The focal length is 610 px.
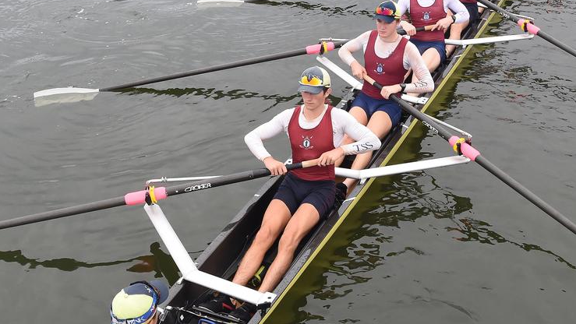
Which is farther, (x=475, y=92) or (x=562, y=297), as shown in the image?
(x=475, y=92)

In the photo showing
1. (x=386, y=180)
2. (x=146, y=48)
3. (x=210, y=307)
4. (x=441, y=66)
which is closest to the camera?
(x=210, y=307)

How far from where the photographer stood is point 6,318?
7.25 metres

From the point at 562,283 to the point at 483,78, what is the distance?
597 cm

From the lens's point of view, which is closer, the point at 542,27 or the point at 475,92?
the point at 475,92

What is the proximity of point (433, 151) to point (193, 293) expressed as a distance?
17.0 ft

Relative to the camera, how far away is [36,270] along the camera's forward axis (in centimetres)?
792

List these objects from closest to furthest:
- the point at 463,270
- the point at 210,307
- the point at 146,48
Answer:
the point at 210,307, the point at 463,270, the point at 146,48

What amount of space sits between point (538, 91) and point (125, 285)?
871cm

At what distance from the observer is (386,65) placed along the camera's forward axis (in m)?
9.40

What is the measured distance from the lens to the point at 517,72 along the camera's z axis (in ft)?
41.6

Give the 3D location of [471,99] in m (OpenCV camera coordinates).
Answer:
(3.63, -1.23, 11.72)

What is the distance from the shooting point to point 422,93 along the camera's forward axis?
943 cm

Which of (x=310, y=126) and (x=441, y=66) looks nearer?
(x=310, y=126)

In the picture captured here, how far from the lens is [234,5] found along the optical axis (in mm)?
15129

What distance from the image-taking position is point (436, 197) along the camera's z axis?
360 inches

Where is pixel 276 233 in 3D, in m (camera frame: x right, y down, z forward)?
(-0.13, 0.84, 7.34)

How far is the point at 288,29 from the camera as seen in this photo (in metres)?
14.5

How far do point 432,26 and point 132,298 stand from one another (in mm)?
8137

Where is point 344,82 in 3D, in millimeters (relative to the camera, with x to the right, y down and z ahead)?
(1145, -1584, 12079)

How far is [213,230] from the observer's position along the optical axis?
8.54 meters

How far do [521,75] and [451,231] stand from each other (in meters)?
5.59

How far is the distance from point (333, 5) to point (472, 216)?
29.9 feet
